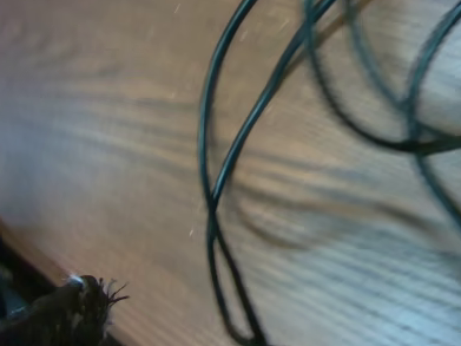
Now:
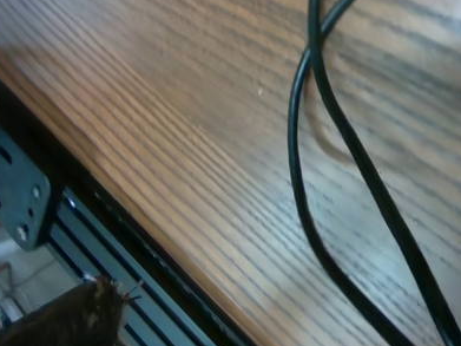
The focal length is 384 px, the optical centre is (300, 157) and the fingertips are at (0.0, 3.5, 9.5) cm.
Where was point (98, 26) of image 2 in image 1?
[78, 204]
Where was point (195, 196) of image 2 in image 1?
[168, 323]
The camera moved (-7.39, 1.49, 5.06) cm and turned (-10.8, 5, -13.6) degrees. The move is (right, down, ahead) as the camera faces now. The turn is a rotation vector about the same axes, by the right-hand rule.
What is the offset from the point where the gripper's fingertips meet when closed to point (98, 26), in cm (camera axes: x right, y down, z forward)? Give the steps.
Match in image 1: (78, 204)
Lens distortion: small
Without the rotation = (78, 204) rotated by (10.8, -5, 13.6) degrees = (33, 71)
Shift in x = 33 − 98 = -65 px
Pixels from centre = 33 − 300 = -267 px
Depth = (focal length × move right − pixels from centre × move ahead) ÷ shift = (384 × (-7.39) − (-267) × 5.06) ÷ (-65) = (-2837.76 − (-1351.02)) ÷ (-65) = -1486.74 ÷ (-65) = 22.9 cm
Right of the camera ≈ -12.2 cm
Down from the camera ≈ -7.9 cm
Offset = (right, down, depth) − fingertips = (-12.2, -7.9, 22.9) − (0.0, 3.5, 9.5) = (-12.2, -11.4, 13.4) cm
Between the fingers? no
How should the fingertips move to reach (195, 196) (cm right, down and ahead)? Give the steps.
Match in image 1: (168, 323)
Lens distortion: small
Without the rotation = (168, 323) rotated by (10.8, -5, 13.6) degrees = (111, 210)
Shift in x = 111 − 195 = -84 px
Pixels from centre = 111 − 300 = -189 px
Depth = (focal length × move right − pixels from centre × move ahead) ÷ shift = (384 × (-7.39) − (-189) × 5.06) ÷ (-84) = (-2837.76 − (-956.34)) ÷ (-84) = -1881.42 ÷ (-84) = 22.4 cm
Right of the camera = (x − centre x) × depth ÷ focal length = (195 − 300) × 22.4 ÷ 384 = -6.1 cm
Down from the camera = (y − centre y) × depth ÷ focal length = (196 − 157) × 22.4 ÷ 384 = 2.3 cm
Offset = (right, down, depth) − fingertips = (-6.1, 2.3, 22.4) − (0.0, 3.5, 9.5) = (-6.1, -1.2, 12.9) cm
Between the fingers? no
